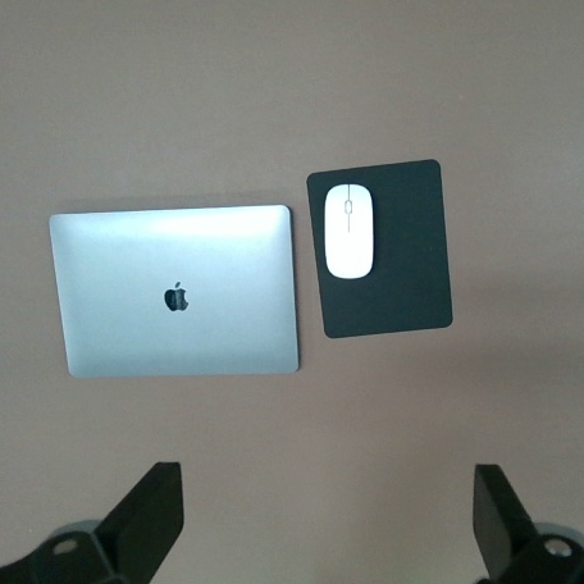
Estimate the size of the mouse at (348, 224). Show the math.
Real size: about 11.4 cm
Edge pixels: (348, 185), (348, 278)
Size in the image = 278 - 185 = 93 px
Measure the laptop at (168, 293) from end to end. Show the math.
Real size: about 30.4 cm
Edge pixels: (59, 298), (293, 288)
Size in the image = sqrt((293 - 59)^2 + (298 - 288)^2) = 234 px
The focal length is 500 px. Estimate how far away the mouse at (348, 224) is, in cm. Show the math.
Distance = focal length * real size / size in the image = 500 * 11.4 / 93 = 61.3 cm
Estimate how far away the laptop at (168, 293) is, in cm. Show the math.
Distance = focal length * real size / size in the image = 500 * 30.4 / 234 = 65.0 cm
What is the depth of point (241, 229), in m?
0.614
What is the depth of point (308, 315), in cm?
63.6
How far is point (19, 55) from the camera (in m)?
0.594
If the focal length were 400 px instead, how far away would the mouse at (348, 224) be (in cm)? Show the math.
Distance = focal length * real size / size in the image = 400 * 11.4 / 93 = 49.0 cm
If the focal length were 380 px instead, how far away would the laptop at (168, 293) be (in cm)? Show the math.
Distance = focal length * real size / size in the image = 380 * 30.4 / 234 = 49.4 cm
